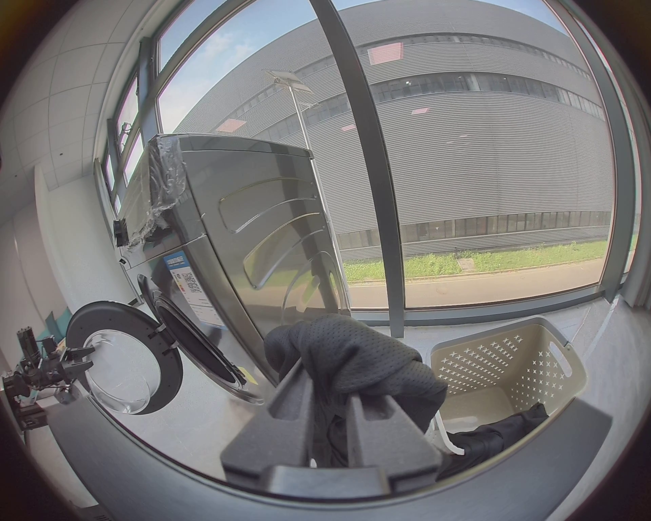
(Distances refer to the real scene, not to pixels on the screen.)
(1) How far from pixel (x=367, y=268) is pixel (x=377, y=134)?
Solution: Just about 57.4 centimeters.
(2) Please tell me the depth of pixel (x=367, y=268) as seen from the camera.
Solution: The camera is 84.3 centimeters from pixel (x=367, y=268).
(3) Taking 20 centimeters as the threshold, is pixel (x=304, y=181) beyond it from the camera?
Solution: Yes
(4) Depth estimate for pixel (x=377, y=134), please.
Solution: Approximately 46.8 centimeters.
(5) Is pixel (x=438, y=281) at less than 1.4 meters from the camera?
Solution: Yes
